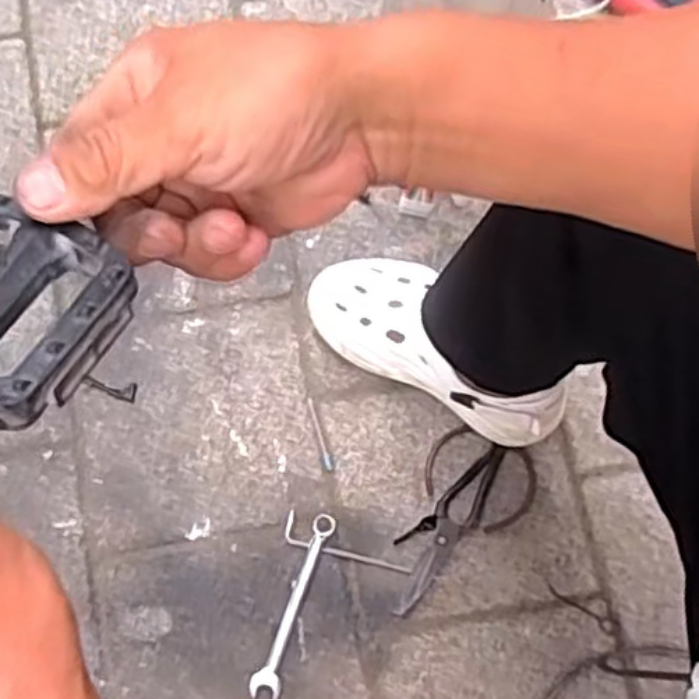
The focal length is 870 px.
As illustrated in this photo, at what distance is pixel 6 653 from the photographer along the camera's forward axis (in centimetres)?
24.6

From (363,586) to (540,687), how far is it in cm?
19.6

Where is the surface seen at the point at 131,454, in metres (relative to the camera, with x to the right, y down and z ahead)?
(-0.227, 0.109, 0.888)

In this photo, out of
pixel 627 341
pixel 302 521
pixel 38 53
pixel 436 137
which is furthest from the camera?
pixel 38 53

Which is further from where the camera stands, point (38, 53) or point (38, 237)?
point (38, 53)

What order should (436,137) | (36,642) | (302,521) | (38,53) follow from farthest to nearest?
1. (38,53)
2. (302,521)
3. (436,137)
4. (36,642)

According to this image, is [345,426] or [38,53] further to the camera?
[38,53]

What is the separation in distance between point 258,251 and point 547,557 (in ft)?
2.10

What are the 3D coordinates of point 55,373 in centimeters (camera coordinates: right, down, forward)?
(-9.6, 0.8, 27.8)

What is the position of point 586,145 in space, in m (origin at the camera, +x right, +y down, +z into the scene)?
(0.090, -0.077, 0.357)

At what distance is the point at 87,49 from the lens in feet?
3.39

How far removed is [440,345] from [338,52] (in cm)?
52.0

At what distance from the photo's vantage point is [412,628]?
2.800ft

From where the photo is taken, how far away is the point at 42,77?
1.02m

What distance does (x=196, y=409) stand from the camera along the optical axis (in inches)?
35.84

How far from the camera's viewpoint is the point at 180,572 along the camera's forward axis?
852mm

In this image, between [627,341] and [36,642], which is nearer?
[36,642]

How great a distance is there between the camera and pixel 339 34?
32.5 cm

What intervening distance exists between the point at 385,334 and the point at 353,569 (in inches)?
9.39

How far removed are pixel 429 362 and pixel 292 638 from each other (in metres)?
0.30

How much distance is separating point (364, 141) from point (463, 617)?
632 mm

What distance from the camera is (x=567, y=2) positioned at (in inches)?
43.83

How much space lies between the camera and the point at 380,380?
93.5 centimetres
